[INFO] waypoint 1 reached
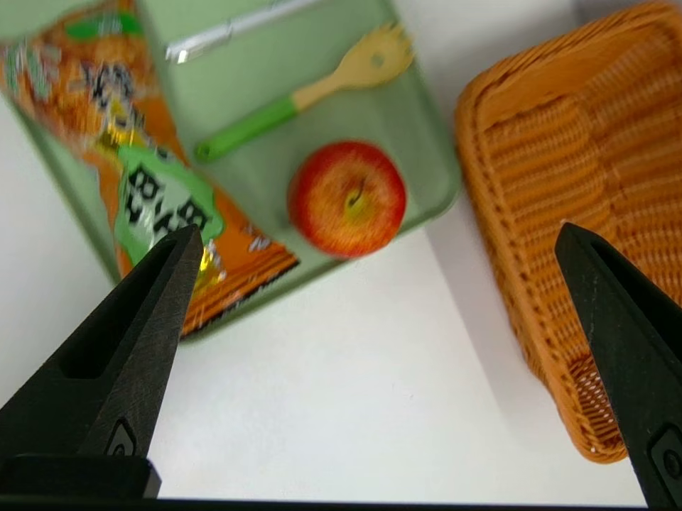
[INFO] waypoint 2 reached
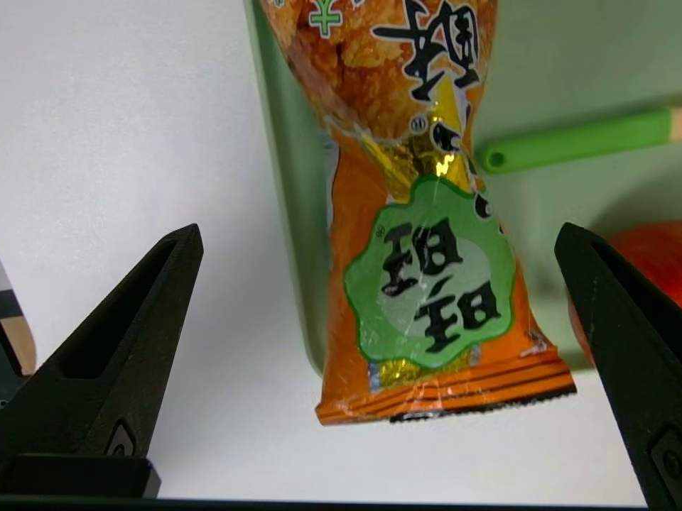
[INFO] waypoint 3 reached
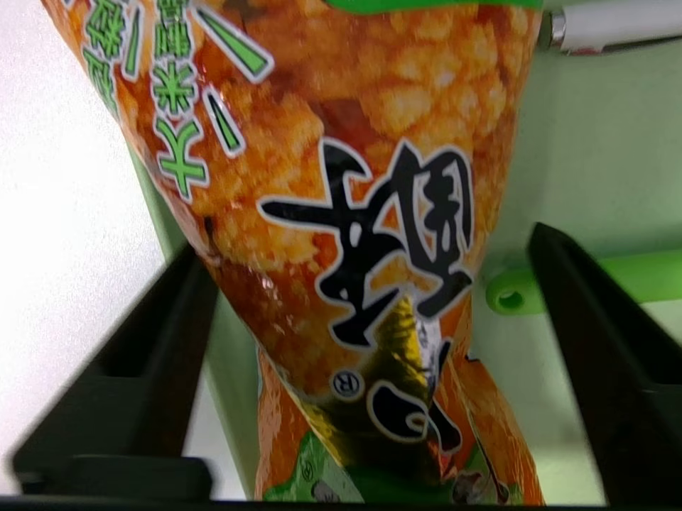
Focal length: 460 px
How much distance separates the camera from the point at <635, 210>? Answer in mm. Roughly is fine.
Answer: 134 mm, roughly.
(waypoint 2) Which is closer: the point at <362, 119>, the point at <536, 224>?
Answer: The point at <362, 119> is closer.
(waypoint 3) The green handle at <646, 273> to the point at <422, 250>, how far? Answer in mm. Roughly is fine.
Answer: Best guess: 97 mm.
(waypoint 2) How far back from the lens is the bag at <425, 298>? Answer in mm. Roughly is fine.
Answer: It's roughly 157 mm from the lens.
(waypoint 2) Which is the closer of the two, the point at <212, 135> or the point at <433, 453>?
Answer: The point at <212, 135> is the nearer one.
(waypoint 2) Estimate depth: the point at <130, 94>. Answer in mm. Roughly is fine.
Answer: The depth is 194 mm.
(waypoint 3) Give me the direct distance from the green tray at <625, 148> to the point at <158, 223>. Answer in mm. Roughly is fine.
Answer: It's about 134 mm.
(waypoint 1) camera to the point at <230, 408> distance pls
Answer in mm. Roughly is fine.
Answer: 340 mm, roughly.
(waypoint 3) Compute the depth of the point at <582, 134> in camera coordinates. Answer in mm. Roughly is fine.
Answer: Its depth is about 125 mm.
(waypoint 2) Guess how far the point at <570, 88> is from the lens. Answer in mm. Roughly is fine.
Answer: 203 mm.
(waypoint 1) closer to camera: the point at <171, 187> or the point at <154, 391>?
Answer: The point at <154, 391>, I think.
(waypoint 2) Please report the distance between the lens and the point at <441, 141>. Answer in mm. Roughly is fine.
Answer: I'd say 146 mm.
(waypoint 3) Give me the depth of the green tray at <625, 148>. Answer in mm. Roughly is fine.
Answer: Maybe 127 mm.
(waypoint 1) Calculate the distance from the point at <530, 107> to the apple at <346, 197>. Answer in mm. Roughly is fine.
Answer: The distance is about 205 mm.
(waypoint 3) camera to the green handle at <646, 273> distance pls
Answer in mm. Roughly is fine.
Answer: The green handle at <646, 273> sits about 133 mm away.
